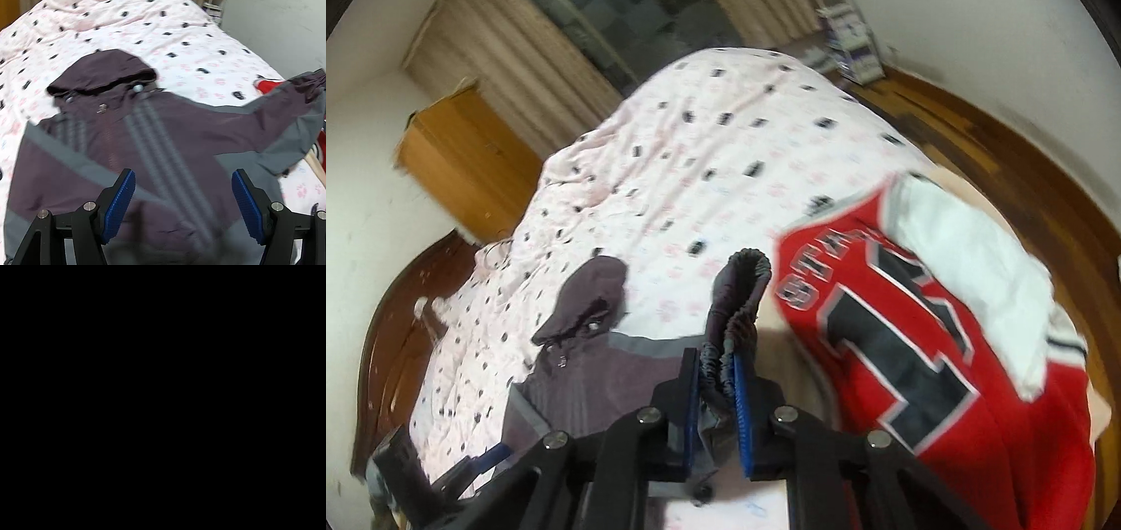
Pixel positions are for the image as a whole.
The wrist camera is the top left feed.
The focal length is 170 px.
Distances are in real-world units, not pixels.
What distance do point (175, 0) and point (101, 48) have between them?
475 mm

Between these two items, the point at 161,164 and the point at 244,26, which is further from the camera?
the point at 244,26

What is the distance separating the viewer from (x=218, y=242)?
0.159 m

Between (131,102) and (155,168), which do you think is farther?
(131,102)

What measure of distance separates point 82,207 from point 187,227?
0.135m

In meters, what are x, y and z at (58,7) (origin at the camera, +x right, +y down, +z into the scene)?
(-0.521, -0.579, 0.543)

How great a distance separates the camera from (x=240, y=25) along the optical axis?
4.480 feet

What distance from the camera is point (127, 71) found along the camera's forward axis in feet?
1.066

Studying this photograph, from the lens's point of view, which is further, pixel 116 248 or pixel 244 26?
pixel 244 26

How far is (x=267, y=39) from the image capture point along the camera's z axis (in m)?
1.112

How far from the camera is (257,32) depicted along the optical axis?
1.183 m

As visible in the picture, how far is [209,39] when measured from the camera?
21.83 inches

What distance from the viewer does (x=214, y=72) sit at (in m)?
0.409

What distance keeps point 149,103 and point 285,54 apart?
52.12 inches

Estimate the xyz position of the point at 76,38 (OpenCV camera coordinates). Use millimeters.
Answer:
(-343, -350, 526)

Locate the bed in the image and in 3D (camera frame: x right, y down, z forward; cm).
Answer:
[125,22], at (-16.9, -45.1, 60.0)

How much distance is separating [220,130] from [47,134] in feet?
0.816

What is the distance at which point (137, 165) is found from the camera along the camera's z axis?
0.701 feet
